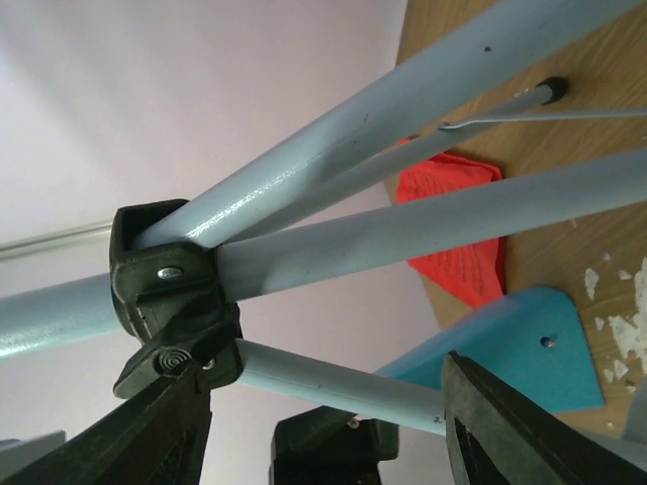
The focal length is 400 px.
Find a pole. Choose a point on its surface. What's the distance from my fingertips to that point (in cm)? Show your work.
Where the fingertips would meet: pixel (327, 379), depth ≈ 9.6 cm
Pole: pixel (516, 34), depth ≈ 7.4 cm
Ahead = object depth − fingertip depth = 7.4 − 9.6 = -2.2 cm
Right of the fingertips ≈ 3.6 cm
Down from the fingertips ≈ -7.3 cm
Total distance = √(ahead² + right² + down²) = √((-2.2)² + 3.6² + (-7.3)²) = 8.4 cm
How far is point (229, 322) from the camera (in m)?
0.105
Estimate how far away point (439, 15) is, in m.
0.462
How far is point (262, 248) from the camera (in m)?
0.120
